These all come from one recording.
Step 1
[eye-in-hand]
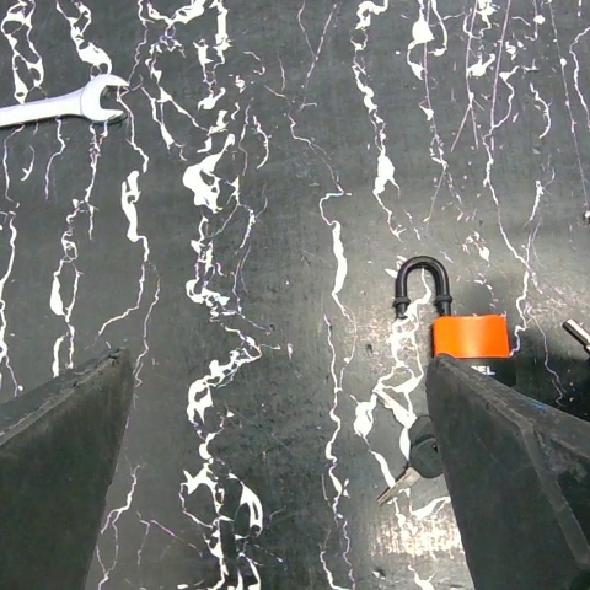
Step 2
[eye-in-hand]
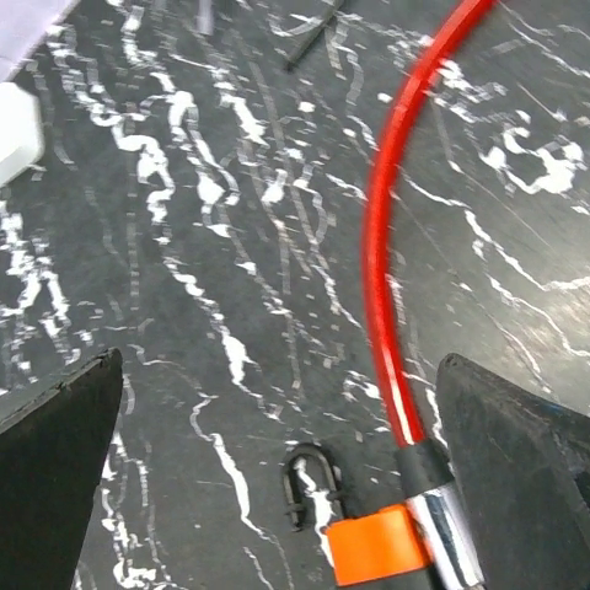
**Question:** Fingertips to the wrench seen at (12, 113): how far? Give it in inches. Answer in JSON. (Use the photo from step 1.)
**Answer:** {"value_in": 14.2}

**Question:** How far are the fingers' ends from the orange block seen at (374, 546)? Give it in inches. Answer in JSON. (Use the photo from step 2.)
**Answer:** {"value_in": 5.1}

